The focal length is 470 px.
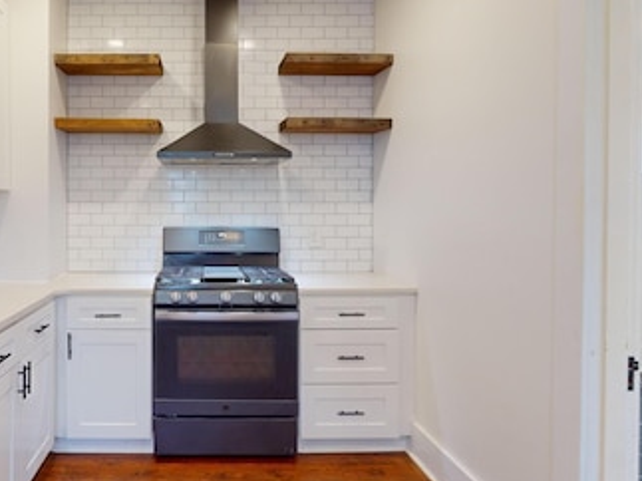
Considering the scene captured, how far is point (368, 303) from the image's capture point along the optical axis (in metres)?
2.73

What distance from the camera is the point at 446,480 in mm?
2495

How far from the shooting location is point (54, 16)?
2418mm

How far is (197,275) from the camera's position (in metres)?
2.66

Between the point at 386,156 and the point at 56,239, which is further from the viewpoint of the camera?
the point at 386,156

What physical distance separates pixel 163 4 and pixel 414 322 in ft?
8.06

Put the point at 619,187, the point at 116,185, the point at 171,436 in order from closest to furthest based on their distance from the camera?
the point at 619,187 < the point at 171,436 < the point at 116,185

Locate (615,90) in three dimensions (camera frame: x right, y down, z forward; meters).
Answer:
(0.81, -0.45, 1.62)

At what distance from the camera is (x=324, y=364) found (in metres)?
2.68

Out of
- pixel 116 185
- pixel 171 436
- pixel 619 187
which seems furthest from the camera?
pixel 116 185

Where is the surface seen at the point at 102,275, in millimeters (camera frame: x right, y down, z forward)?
(-1401, 228, 2806)

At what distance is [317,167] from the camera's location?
3.24m

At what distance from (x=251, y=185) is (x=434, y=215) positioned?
1171 mm

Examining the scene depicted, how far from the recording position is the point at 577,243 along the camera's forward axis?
1.67m

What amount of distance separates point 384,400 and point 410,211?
1.03m

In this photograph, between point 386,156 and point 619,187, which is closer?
point 619,187

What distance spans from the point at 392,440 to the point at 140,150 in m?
2.26

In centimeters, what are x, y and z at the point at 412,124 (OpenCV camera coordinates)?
(45, -64, 275)

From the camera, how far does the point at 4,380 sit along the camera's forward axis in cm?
162

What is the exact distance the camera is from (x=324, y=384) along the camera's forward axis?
2.69 metres

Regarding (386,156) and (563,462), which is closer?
(563,462)

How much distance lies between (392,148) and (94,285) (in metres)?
1.92

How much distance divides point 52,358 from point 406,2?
2.73 m
